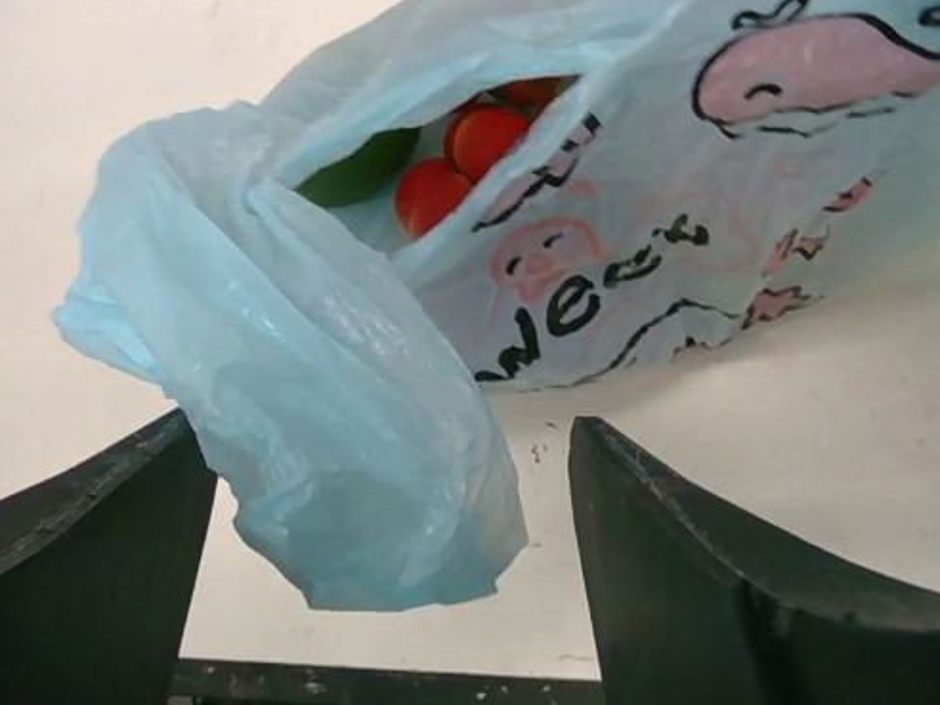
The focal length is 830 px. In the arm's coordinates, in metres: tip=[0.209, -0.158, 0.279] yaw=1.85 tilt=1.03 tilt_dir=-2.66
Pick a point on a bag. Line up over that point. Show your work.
Bag: at (757, 153)
Where the gripper would land: (388, 430)
Offset right in the picture ≈ 0.070 m
Offset up in the picture ≈ 0.074 m
Picture right, in the arm's axes = (cos(yaw), sin(yaw)) = (cos(1.85), sin(1.85)) = (-0.276, 0.961)
Picture up, in the arm's axes = (-sin(yaw), cos(yaw)) = (-0.961, -0.276)
Move = offset right × picture right + offset up × picture up = 0.070 × (-0.276, 0.961) + 0.074 × (-0.961, -0.276) = (-0.090, 0.047) m
Goal = tip + move = (0.209, -0.158) + (-0.090, 0.047) = (0.119, -0.111) m
Distance to move = √((-0.090)² + 0.047²) = 0.102 m
Already lined up (within 0.02 m)? 0.102 ≥ 0.02, so no
